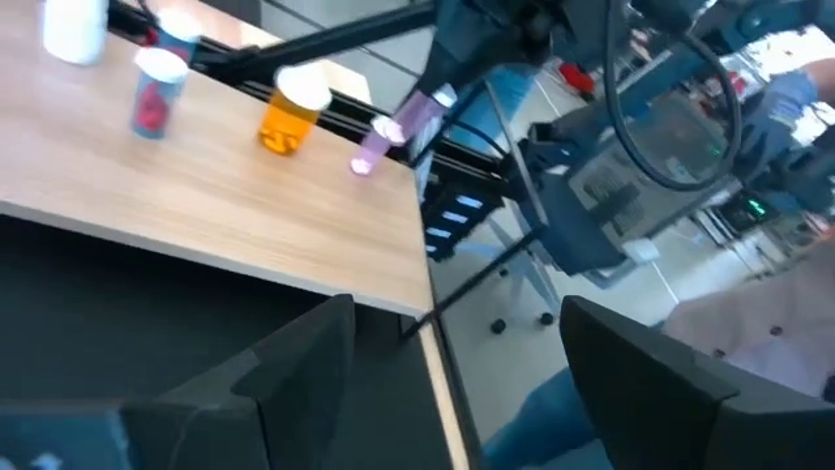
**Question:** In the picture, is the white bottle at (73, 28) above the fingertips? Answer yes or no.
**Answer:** Yes.

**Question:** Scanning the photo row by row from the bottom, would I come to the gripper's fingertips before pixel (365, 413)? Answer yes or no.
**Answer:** No.

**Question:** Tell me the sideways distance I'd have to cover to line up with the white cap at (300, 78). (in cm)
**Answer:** The side-to-side move that centers the gripper on the white cap at (300, 78) is 11.4 cm left.

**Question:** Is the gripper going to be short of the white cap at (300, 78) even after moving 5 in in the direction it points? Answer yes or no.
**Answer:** yes

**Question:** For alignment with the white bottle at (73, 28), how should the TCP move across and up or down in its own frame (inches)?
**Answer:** To center the white bottle at (73, 28) on the tool axis, the gripper moves 10.1 in left and 3.7 in up.

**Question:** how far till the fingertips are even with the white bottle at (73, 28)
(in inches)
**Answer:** Measured along the approach axis, the fingertips are short of the white bottle at (73, 28) by 9.1 in.

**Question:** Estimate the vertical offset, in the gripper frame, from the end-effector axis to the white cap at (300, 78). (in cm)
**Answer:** The TCP, moving up or down in the gripper's own frame to center on the white cap at (300, 78), needs to go 6.1 cm up.

